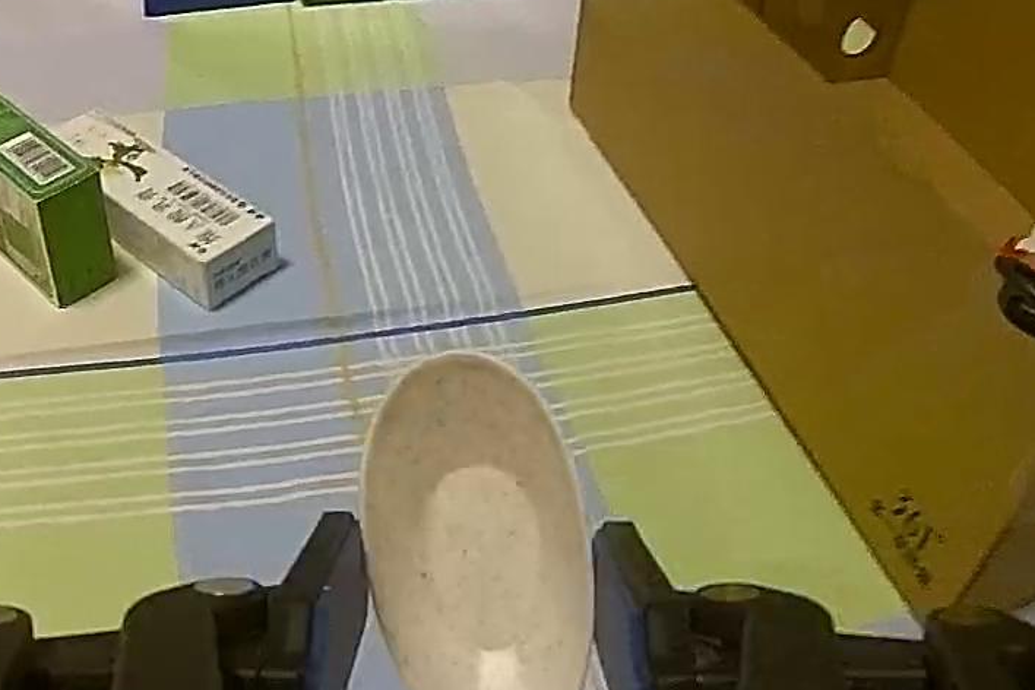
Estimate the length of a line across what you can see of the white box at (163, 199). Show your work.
Real span: about 4.5 cm
Endpoints: (128, 254), (186, 166)
Span in pixels = sqrt((186 - 128)^2 + (254 - 166)^2) = 105 px
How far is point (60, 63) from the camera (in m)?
0.564
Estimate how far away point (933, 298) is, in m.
0.306
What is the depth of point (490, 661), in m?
0.150
